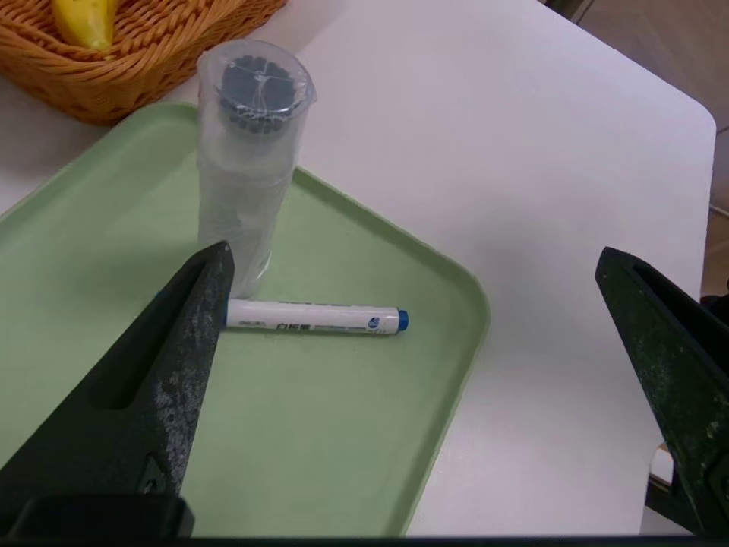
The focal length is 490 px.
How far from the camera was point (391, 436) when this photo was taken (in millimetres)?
274

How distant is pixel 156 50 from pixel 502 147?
10.97 inches

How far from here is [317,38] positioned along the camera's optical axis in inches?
16.45

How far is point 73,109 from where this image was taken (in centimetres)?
30.2

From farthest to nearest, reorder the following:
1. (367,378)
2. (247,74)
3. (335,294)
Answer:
(335,294), (367,378), (247,74)

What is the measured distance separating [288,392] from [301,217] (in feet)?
0.382

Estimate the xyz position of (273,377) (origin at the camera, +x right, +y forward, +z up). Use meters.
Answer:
(-0.050, 0.272, -0.057)

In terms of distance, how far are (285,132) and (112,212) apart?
0.170m

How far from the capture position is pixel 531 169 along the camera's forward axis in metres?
0.412

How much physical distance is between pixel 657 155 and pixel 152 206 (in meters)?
0.457

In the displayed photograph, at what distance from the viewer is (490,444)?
0.949ft

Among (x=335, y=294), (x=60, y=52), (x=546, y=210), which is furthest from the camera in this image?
(x=546, y=210)

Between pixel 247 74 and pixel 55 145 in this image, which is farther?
pixel 55 145

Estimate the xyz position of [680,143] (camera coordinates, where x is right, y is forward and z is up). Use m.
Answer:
(0.324, 0.491, 0.133)

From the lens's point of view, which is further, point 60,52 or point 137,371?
point 60,52

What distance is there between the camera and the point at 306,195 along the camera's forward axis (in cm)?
33.6

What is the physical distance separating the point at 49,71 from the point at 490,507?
12.46 inches

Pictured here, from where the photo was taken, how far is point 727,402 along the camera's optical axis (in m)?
0.076

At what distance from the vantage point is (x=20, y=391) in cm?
23.6

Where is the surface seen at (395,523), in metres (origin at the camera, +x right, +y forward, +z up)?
(0.016, 0.253, -0.130)

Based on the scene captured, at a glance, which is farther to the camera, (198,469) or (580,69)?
(580,69)

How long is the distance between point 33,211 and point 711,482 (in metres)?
0.319

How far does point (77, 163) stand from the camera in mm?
289
